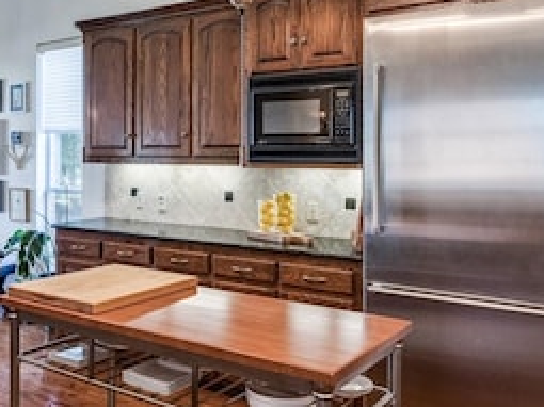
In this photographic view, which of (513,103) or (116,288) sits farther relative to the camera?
(513,103)

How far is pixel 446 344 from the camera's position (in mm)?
3251

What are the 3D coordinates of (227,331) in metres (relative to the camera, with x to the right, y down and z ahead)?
(-0.15, 0.38, 1.98)

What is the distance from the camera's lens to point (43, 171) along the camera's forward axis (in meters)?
5.38

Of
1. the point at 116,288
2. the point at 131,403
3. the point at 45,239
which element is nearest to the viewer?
the point at 116,288

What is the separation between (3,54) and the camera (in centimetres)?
550

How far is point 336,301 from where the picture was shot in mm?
3489

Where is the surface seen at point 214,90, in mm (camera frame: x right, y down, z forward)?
(-386, -730, 4044)

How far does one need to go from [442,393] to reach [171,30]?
2650 mm

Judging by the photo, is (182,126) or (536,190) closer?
(536,190)

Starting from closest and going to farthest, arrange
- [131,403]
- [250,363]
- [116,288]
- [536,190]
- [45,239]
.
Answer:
[250,363] → [116,288] → [536,190] → [131,403] → [45,239]

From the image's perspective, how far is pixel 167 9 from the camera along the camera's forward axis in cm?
415

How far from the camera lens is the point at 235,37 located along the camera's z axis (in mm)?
3937

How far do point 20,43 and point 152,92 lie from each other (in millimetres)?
1924

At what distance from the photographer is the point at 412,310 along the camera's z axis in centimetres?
329

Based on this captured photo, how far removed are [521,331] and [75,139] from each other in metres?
3.65

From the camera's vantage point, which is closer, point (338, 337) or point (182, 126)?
point (338, 337)

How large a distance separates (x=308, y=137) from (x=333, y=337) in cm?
184

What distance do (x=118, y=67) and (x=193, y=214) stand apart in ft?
3.96

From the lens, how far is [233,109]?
398 cm

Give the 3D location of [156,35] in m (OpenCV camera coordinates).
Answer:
(-0.80, -1.16, 4.24)

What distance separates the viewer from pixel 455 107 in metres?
3.11

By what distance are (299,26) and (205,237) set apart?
140 cm
